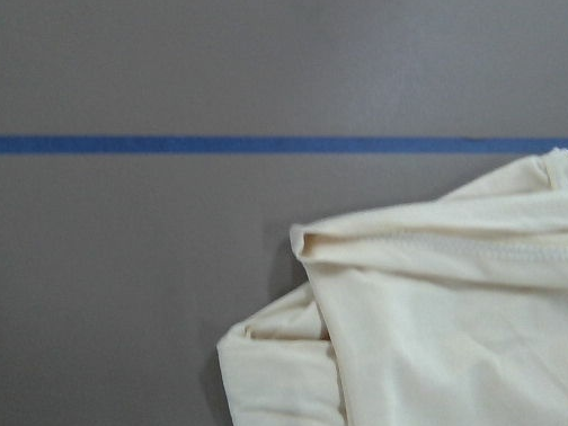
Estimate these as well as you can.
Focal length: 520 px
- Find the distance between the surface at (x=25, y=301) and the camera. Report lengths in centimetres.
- 21.3 centimetres
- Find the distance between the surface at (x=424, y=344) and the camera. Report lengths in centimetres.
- 22.7 centimetres
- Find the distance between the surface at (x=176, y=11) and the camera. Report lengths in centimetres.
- 27.5 centimetres
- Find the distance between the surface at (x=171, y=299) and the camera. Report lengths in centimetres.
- 22.2 centimetres
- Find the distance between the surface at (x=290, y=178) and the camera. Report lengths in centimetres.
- 25.3 centimetres
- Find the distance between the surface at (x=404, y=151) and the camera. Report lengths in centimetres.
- 27.0 centimetres
